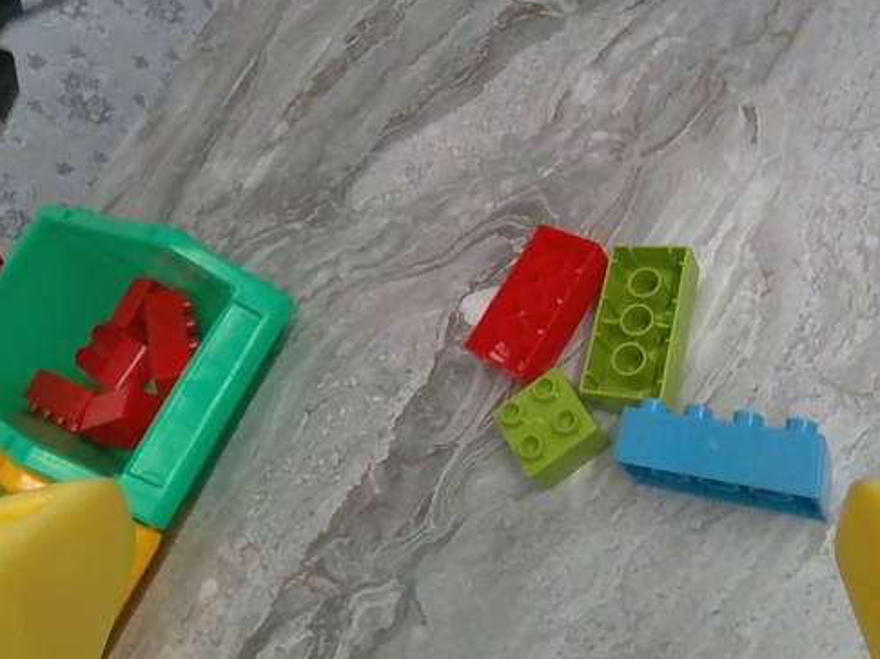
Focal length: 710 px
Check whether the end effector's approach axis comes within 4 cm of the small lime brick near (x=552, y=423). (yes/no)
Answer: No.
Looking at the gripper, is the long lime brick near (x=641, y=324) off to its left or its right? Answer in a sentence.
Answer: To reach the long lime brick near (x=641, y=324), the hand has to go right.
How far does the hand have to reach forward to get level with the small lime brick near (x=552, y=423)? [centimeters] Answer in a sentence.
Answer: Measured along the approach axis, the fingertips are short of the small lime brick near (x=552, y=423) by 14.1 cm.
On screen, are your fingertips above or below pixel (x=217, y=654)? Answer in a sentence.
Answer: In the picture, the fingertips are above pixel (x=217, y=654).
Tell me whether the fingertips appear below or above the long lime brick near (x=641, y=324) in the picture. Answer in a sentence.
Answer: The fingertips appear below the long lime brick near (x=641, y=324) in the picture.
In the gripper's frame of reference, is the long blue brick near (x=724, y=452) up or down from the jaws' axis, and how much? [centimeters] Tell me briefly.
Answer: It's 8.0 cm down in the gripper's frame.
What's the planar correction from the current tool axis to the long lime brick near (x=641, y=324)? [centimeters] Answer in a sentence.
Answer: The gripper should go 6.3 cm to the right and 7.4 cm down.
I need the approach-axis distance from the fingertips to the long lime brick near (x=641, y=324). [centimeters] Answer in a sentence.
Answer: Along the gripper's pointing direction, the long lime brick near (x=641, y=324) lies ahead of the fingertips by 17.2 cm.
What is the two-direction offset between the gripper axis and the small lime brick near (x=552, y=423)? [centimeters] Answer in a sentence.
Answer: Move the gripper 2.7 cm to the right and 9.8 cm down.
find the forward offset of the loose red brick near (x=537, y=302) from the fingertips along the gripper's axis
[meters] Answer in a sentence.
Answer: The forward distance from the fingertips along the approach axis to the loose red brick near (x=537, y=302) is 0.193 m.
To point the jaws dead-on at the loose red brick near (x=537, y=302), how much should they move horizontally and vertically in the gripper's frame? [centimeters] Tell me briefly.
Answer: You'd move 2.4 cm to the right and 7.6 cm down.
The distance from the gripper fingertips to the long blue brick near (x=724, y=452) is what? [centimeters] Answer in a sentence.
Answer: From the end effector fingertips to the long blue brick near (x=724, y=452) it is 15.3 cm.
